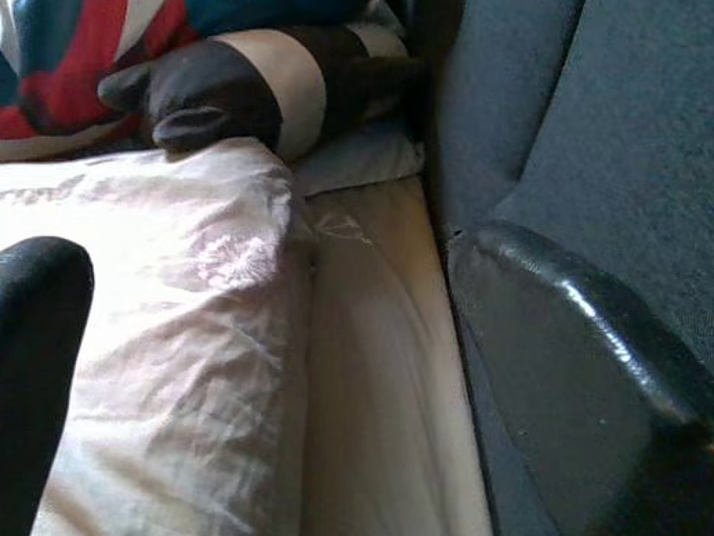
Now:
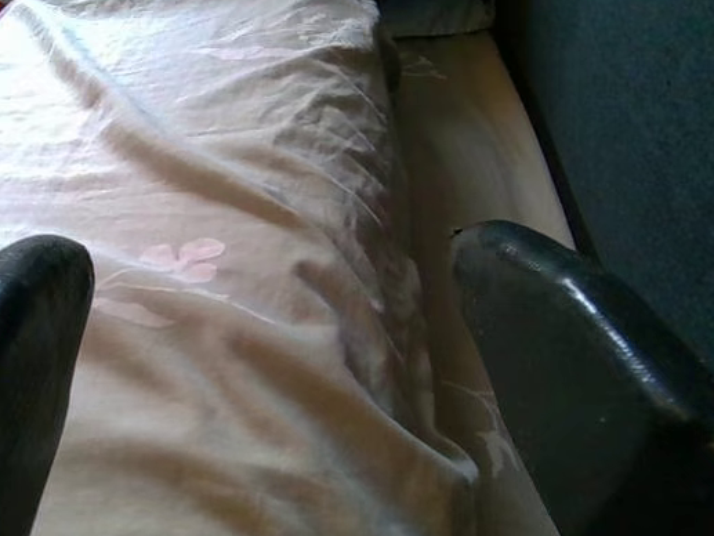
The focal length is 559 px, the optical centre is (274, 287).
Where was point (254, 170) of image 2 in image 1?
[127, 488]
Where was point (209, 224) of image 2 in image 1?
out of view
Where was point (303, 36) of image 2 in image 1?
[203, 272]
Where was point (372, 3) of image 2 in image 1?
[283, 202]
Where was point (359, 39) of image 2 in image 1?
[261, 269]
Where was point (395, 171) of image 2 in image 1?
[287, 430]
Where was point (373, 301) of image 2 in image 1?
out of view
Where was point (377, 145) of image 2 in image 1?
[266, 412]
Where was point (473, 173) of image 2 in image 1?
[389, 361]
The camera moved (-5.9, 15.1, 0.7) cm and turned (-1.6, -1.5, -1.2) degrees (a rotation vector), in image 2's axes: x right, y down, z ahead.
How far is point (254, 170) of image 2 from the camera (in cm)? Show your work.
Same point in image 1: (127, 488)
Lens distortion: small
Without the rotation = (127, 488) rotated by (1.6, 1.5, 1.2) degrees = (140, 466)
Disparity in y = 466 − 170 = 296 px
Pixels from centre = 466 − 287 = 179 px
Depth = (focal length × move down − pixels from centre × move ahead) / disparity = (559 × 15.1 − 179 × 0.7) / 296 = (8440.9 − 125.3) / 296 = 8315.6 / 296 = 28.1 cm
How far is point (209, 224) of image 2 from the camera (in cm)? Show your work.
Same point in image 1: out of view, so can't triangulate
Depth by eye ≈ 25.4 cm
